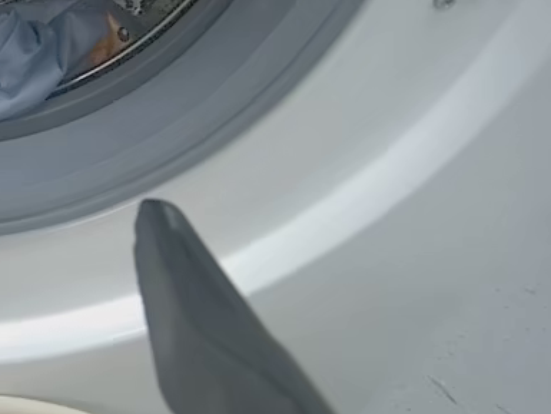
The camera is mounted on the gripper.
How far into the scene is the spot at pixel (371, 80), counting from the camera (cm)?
I'd say 32.3 centimetres.
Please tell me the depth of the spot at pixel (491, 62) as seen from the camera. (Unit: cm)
The depth is 32.5 centimetres.
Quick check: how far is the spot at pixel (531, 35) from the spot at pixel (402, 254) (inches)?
Around 4.9 inches, point to point.
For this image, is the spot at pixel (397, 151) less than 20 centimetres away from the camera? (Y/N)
N.
